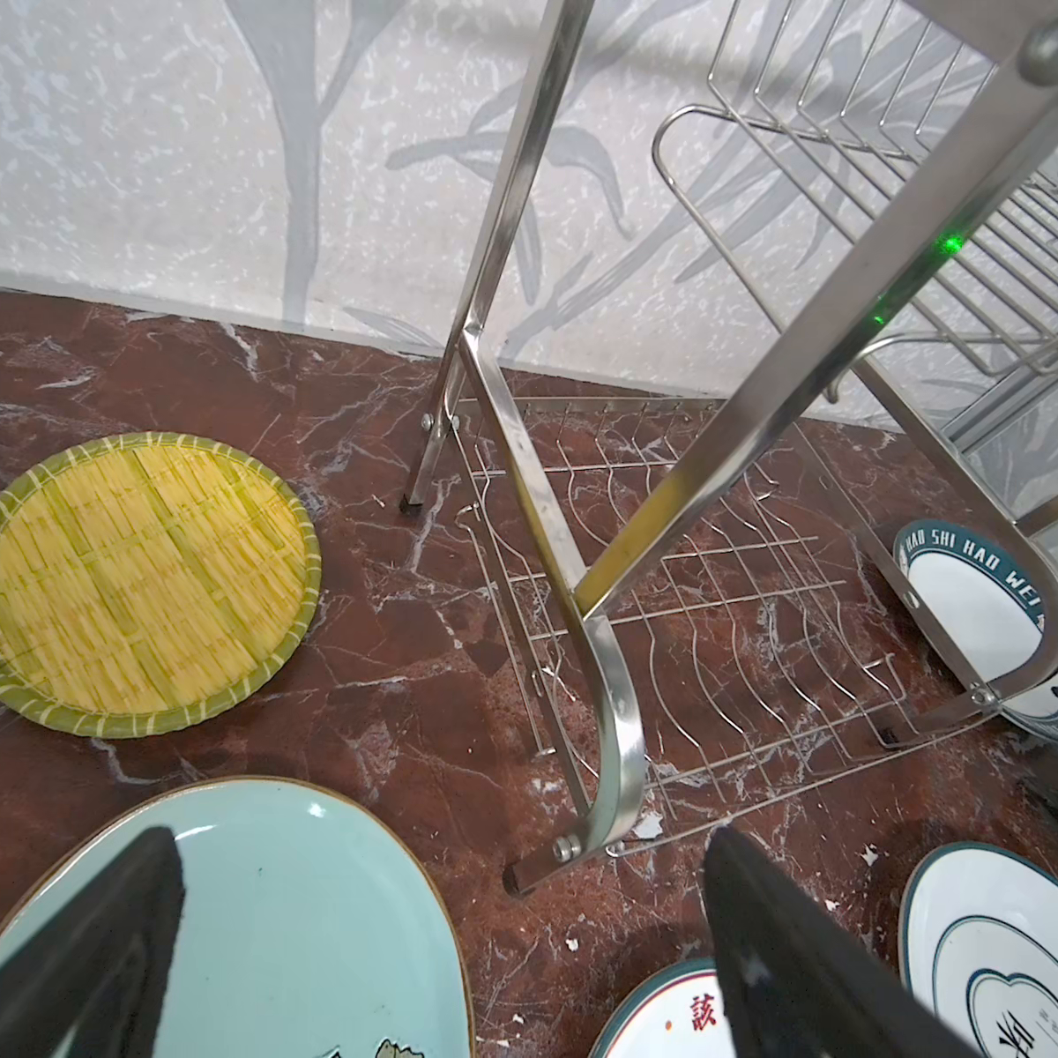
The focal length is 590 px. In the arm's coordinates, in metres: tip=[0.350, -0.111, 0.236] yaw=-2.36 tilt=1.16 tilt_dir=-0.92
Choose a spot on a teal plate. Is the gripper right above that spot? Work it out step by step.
Teal plate: at (314, 964)
Spot straight below the gripper: (298, 979)
Gap right in the picture ≈ 0.006 m
Gap up in the picture ≈ 0.005 m
Picture right, in the arm's axes = (cos(yaw), sin(yaw)) = (cos(-2.36), sin(-2.36)) = (-0.710, -0.704)
Picture up, in the arm's axes = (-sin(yaw), cos(yaw)) = (0.704, -0.710)
Move = gap right · picture right + gap up · picture up = 0.006 · (-0.710, -0.704) + 0.005 · (0.704, -0.710) = (-0.001, -0.008) m
New position = tip + move = (0.350, -0.111) + (-0.001, -0.008) = (0.349, -0.119) m
Length of the move = √((-0.001)² + (-0.008)²) = 0.008 m
Lined up (within 0.02 m)? 0.008 < 0.02, so yes
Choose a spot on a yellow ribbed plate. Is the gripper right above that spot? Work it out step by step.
Yellow ribbed plate: at (137, 575)
Spot straight below the gripper: (298, 979)
Gap right in the picture ≈ -0.115 m
Gap up in the picture ≈ 0.174 m
Picture right, in the arm's axes = (cos(yaw), sin(yaw)) = (cos(-2.36), sin(-2.36)) = (-0.710, -0.704)
Picture up, in the arm's axes = (-sin(yaw), cos(yaw)) = (0.704, -0.710)
Move = gap right · picture right + gap up · picture up = -0.115 · (-0.710, -0.704) + 0.174 · (0.704, -0.710) = (0.204, -0.043) m
New position = tip + move = (0.350, -0.111) + (0.204, -0.043) = (0.554, -0.154) m
Length of the move = √(0.204² + (-0.043)²) = 0.208 m
Lined up (within 0.02 m)? 0.208 ≥ 0.02, so no
